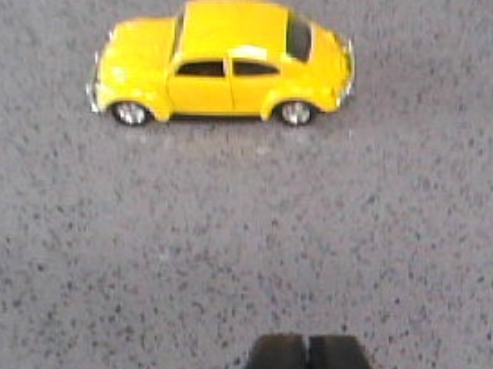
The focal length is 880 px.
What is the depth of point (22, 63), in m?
0.401
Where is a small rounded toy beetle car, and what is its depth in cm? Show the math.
Location: (233, 54)
Edge pixels: (98, 62), (351, 62)
Apparent size = 351 − 98 = 253 px
True size ≈ 10.6 cm
Depth = focal length × true size ÷ apparent size = 880 × 10.6 ÷ 253 = 36.9 cm
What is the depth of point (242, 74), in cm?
35.4
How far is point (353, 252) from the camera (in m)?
0.334
